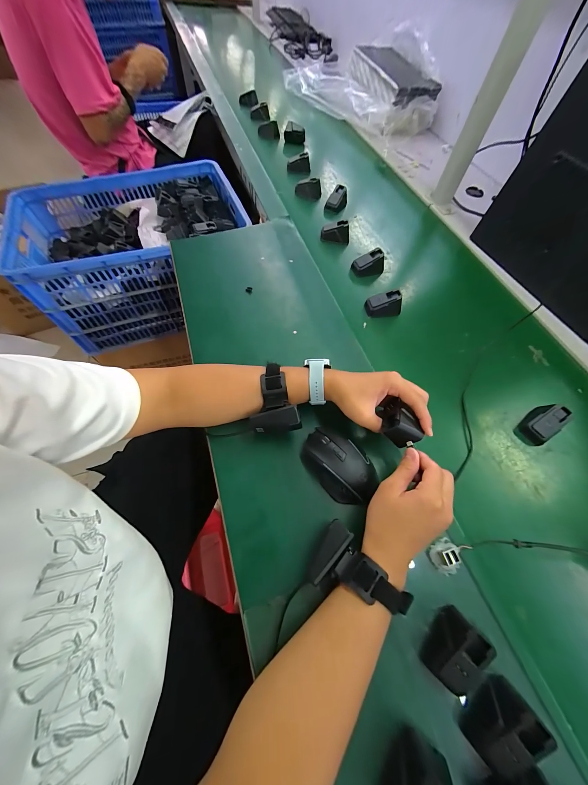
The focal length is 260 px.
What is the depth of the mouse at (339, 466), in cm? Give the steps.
Opposite edges: (309, 434), (369, 500)
True size ≈ 12.6 cm
Apparent size = √((369 − 309)² + (500 − 434)²) = 89 px
Distance from the camera = focal length × true size ÷ apparent size = 260 × 12.6 ÷ 89 = 36.8 cm
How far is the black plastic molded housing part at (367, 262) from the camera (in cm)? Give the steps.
Opposite edges: (351, 264), (384, 264)
True size ≈ 7.3 cm
Apparent size = 384 − 351 = 33 px
Distance from the camera = focal length × true size ÷ apparent size = 260 × 7.3 ÷ 33 = 57.5 cm
